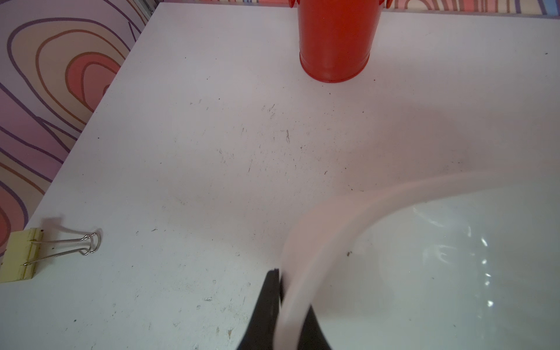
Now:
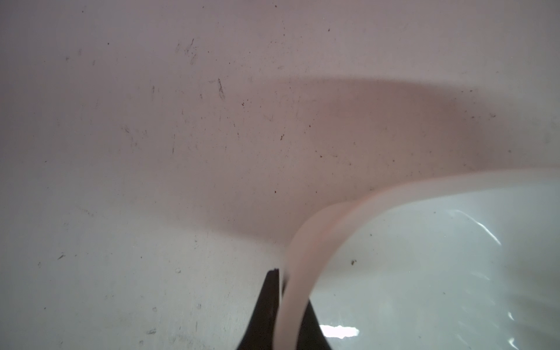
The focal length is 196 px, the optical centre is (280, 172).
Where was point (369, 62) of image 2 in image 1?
[388, 134]
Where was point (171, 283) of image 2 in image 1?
[230, 263]
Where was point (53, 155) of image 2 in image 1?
[167, 160]
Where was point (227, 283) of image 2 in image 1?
hidden
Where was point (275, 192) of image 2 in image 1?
[317, 208]
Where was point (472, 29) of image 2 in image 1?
[458, 125]
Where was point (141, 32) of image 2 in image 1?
[241, 95]
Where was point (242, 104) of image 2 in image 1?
[301, 147]
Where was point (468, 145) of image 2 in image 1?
[457, 197]
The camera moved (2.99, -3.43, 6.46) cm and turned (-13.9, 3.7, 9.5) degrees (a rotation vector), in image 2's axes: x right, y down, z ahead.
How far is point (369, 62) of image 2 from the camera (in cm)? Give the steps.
Same point in image 1: (388, 134)
Lens distortion: small, but non-square pixels can throw off triangulation
Estimated depth ≈ 14.3 cm
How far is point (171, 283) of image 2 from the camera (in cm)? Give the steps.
Same point in image 1: (230, 263)
Lens distortion: small, but non-square pixels can throw off triangulation
Estimated depth ≈ 15.0 cm
